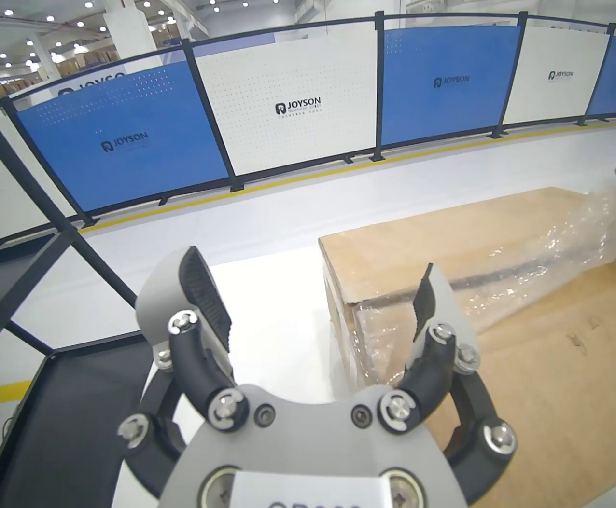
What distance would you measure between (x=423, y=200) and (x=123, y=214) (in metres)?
2.675

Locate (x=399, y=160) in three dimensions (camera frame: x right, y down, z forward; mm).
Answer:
(901, -924, 2242)

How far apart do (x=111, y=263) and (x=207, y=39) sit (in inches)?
69.32

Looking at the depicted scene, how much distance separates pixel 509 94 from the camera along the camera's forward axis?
2.152 meters

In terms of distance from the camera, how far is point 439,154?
221.3 cm

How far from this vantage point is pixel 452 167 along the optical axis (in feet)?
6.572

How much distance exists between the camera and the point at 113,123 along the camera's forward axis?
1718 mm

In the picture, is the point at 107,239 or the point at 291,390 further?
the point at 107,239

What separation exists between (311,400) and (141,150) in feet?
7.760

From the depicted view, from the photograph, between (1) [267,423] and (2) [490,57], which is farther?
(2) [490,57]

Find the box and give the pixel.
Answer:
(539, 347)

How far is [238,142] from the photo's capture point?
2053 millimetres

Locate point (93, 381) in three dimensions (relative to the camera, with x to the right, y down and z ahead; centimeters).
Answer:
(-54.4, 32.3, 55.2)

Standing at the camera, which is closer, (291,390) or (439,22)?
(291,390)

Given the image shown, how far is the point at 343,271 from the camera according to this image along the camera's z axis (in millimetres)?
199

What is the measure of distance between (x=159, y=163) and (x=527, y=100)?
3.742m

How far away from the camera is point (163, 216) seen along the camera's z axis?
2039mm

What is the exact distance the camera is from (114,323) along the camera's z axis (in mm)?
1189
